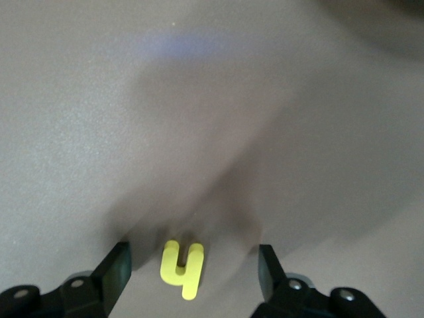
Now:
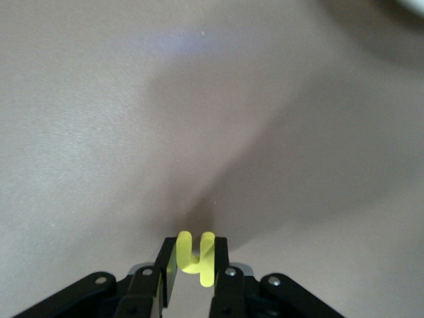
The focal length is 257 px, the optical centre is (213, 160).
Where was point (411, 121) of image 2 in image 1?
out of view
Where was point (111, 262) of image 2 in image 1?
hidden
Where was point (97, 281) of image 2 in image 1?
on the gripper
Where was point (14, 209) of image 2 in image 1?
out of view
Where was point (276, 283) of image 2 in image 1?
on the gripper
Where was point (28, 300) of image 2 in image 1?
out of view
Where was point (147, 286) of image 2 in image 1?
on the gripper
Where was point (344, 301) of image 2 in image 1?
out of view
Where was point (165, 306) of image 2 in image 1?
on the gripper
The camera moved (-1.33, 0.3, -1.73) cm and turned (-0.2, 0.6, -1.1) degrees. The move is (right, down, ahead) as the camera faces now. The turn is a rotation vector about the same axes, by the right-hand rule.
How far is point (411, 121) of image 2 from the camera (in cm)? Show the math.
Same point in image 1: out of view, so can't triangulate
Depth ≈ 15.7 cm
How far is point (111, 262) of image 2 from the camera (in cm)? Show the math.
Same point in image 1: hidden, so can't triangulate
Depth ≈ 16.7 cm
